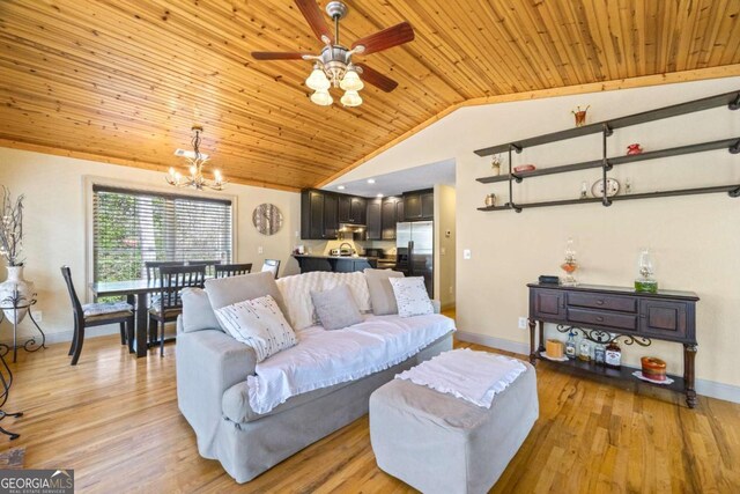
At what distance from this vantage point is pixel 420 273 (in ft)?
19.6

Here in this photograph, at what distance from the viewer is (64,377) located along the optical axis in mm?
2844

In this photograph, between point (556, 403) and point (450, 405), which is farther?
point (556, 403)

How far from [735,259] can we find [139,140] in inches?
249

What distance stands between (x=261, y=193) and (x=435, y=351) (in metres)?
4.47

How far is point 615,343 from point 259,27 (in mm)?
4350

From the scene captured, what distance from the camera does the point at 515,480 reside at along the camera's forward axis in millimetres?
1633

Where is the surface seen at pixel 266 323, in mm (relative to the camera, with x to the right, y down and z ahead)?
(-693, 511, 2055)

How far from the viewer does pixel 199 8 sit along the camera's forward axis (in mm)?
2406

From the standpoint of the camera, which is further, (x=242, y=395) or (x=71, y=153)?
(x=71, y=153)

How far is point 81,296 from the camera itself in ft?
13.1

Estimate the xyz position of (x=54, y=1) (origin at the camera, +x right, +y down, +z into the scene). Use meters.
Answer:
(-2.29, -1.78, 2.23)

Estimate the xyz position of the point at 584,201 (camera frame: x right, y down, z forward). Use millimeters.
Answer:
(2154, -453, 3080)

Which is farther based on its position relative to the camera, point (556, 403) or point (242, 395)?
point (556, 403)

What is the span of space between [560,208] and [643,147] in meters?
0.84

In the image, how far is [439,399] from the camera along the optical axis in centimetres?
159

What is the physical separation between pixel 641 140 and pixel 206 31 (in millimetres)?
3999

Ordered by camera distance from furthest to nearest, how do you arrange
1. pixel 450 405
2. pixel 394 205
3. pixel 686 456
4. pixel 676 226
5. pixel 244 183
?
pixel 394 205 → pixel 244 183 → pixel 676 226 → pixel 686 456 → pixel 450 405

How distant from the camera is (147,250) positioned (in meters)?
4.63

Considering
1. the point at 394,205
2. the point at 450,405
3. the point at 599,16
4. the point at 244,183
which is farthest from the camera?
the point at 394,205

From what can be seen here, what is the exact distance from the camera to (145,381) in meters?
2.81

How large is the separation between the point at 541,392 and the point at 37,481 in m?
3.34

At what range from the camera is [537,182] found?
3.45 meters
